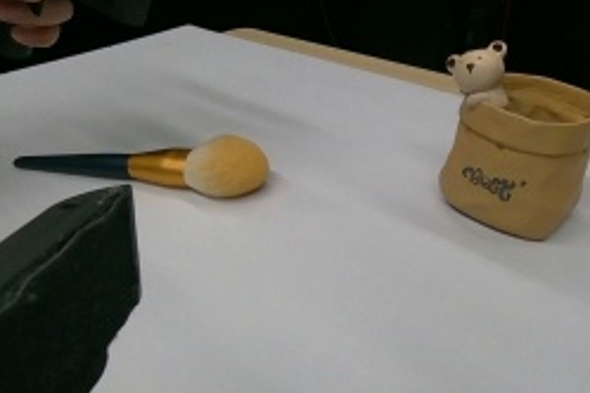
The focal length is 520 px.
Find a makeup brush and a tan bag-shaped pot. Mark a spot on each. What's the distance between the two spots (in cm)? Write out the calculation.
Makeup brush: pixel (223, 169), depth ≈ 32.9 cm
Tan bag-shaped pot: pixel (515, 166), depth ≈ 28.2 cm
Gap in the image plane ≈ 17.0 cm
Depth gap = 32.9 - 28.2 = 4.7 cm
Total distance = sqrt(gap in the image plane^2 + depth gap^2) = sqrt(17.0^2 + 4.7^2) = 17.6 cm
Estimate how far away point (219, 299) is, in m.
0.263
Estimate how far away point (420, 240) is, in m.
0.302
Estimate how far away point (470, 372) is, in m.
0.221
